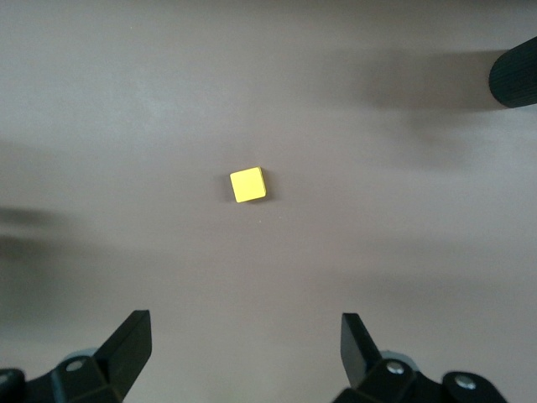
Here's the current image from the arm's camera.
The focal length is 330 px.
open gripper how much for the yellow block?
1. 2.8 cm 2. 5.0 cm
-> 2.
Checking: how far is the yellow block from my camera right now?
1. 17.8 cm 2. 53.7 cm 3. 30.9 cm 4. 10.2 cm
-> 2.
